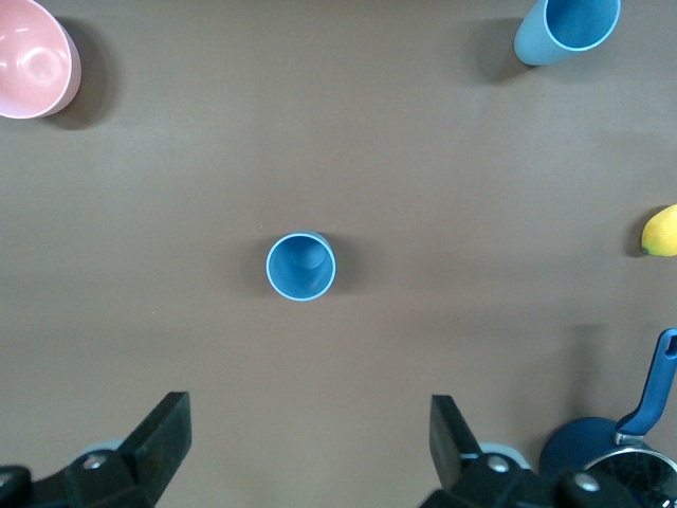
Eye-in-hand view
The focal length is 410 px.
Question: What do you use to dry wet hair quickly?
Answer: A hair dryer

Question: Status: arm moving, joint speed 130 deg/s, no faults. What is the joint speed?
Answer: The joint speed is 130 deg/s.

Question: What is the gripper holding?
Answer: Nothing

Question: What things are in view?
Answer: Pink bowl, two blue cups, lemon, blue saucepan, gripper fingers

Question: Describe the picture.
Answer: Black gripper fingers reach over a plain grey-beige surface with a pink bowl, two blue cups, a yellow lemon and a blue pan spread around it.

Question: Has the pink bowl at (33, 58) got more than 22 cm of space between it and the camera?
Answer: Yes.

